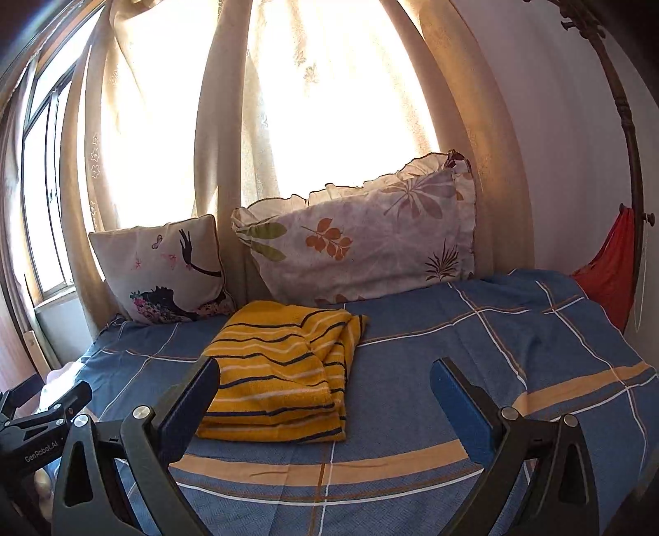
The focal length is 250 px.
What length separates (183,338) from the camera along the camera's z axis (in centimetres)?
47.7

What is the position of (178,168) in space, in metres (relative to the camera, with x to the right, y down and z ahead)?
(-0.334, -0.262, 0.460)

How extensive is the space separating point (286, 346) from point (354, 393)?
0.101 meters

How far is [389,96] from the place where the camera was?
1.333ft

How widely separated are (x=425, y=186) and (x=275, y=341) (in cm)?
36.9

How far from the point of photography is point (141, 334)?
1.632ft

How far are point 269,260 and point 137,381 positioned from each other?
35.9 centimetres

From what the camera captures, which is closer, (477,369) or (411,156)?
(477,369)

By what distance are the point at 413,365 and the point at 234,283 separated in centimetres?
43.7

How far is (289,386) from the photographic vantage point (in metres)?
0.237

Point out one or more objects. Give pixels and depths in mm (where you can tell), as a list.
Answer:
- bed cover [474, 342]: 302 mm
- red cloth [614, 268]

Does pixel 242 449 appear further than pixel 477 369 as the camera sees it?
No

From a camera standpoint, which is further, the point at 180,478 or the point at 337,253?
the point at 337,253

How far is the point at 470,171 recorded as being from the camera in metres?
0.385

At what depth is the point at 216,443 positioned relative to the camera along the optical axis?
0.760 ft

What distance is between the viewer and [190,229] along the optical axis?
16.49 inches

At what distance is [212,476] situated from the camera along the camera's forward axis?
18.6 centimetres

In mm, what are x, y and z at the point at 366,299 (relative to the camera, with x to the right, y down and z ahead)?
(82, 32, 506)
